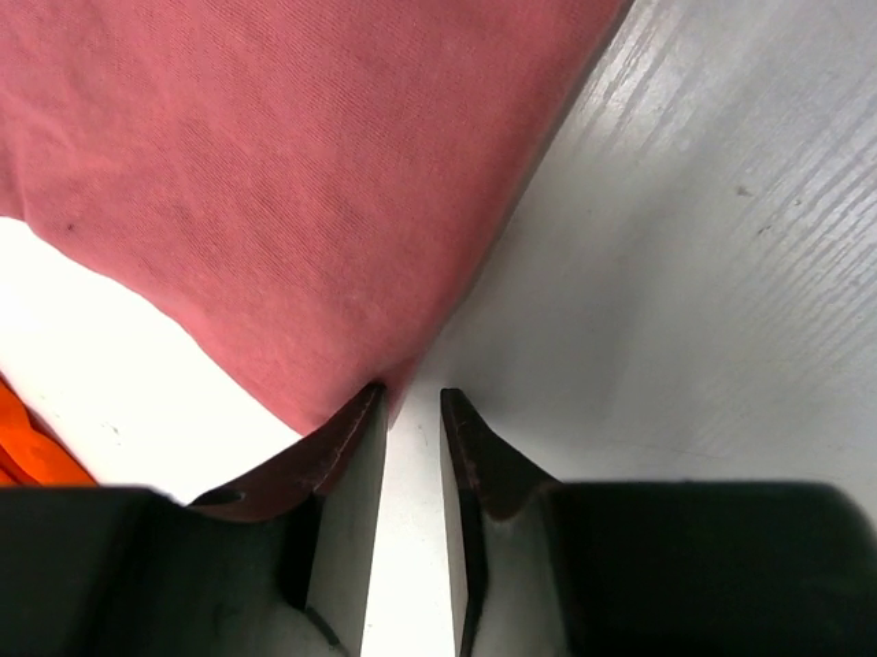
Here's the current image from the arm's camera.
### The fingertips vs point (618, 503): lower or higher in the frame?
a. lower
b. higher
b.

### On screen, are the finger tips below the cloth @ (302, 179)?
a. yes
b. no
a.

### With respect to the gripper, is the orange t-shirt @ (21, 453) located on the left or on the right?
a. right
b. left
b.

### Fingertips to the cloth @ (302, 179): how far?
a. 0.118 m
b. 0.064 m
b.

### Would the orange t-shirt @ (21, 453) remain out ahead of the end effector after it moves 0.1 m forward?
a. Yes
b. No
b.

